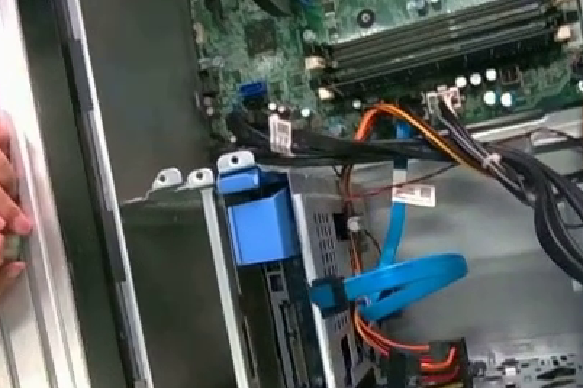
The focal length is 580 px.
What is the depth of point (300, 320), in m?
0.255
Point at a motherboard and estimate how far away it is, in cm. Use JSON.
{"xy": [337, 6], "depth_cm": 37.2}
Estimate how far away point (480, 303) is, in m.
0.378
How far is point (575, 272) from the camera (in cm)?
24.4
